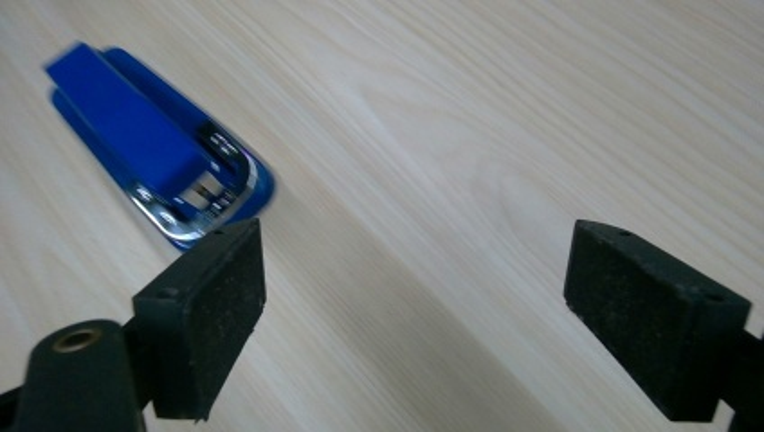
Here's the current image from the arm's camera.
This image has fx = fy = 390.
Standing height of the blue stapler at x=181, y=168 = 42 mm
